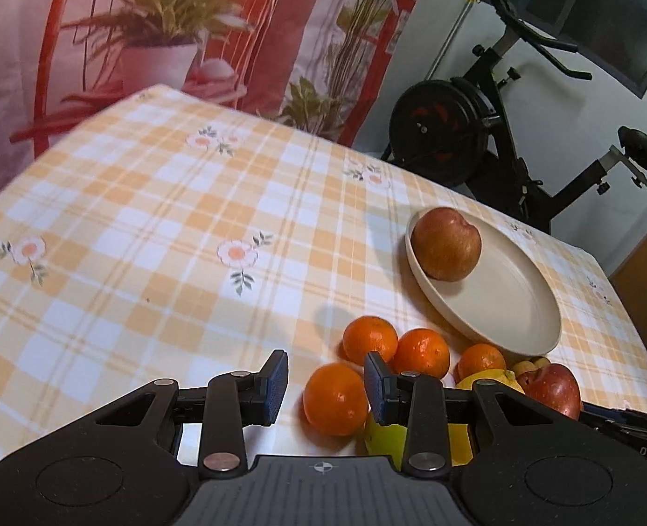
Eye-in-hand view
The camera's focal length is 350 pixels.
From the viewpoint of this photo, the red apple at [553, 388] is 182 mm away.
The z-distance from the camera to the orange-checked cloth at [145, 241] is 238 mm.
The exercise bike at [495, 124] is at a depth of 1122 mm.
Relative to the orange at [336, 399], the beige plate at [509, 306] is further back by 167 mm.
Point [432, 115] appears at a camera distance of 1307 mm.
distance from the orange-checked cloth at [145, 241] to the beige plate at [509, 306] is roughly 345 mm
Relative to the camera, point [495, 46] sits at a depth of 1025 mm.
